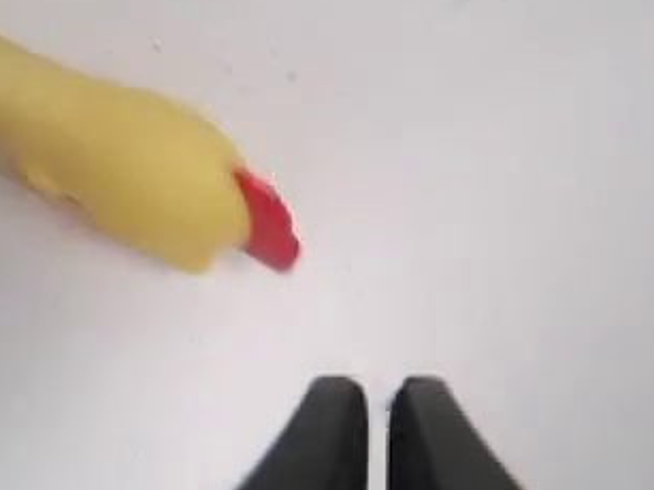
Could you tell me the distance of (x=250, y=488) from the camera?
90 mm

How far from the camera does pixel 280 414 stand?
1.060 ft

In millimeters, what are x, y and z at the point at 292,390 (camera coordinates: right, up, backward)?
(-10, -45, -325)

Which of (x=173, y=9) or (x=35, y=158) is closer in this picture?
(x=35, y=158)

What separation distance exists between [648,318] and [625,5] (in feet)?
0.367

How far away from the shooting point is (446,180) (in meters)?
0.345

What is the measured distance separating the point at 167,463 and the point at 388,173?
113 millimetres

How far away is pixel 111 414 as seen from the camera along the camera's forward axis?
30.7 cm

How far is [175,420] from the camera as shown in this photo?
1.026 ft

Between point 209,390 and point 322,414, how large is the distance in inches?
8.45

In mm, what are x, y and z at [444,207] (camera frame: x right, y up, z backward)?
(39, 12, -344)

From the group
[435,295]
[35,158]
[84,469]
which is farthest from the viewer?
[435,295]

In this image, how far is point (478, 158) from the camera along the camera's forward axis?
1.145 feet

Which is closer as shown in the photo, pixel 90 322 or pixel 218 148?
pixel 218 148

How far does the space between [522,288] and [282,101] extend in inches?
4.04

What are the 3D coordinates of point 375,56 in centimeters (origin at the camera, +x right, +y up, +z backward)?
(1.6, 6.1, -33.9)

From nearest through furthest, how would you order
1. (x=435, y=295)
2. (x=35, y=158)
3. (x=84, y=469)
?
1. (x=35, y=158)
2. (x=84, y=469)
3. (x=435, y=295)

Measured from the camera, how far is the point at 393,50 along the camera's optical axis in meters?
0.341

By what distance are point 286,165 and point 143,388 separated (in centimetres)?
8.0

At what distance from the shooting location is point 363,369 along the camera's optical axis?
332 millimetres

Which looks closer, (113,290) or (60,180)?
(60,180)

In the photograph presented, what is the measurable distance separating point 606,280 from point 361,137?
101mm

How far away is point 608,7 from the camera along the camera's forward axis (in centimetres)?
36.9
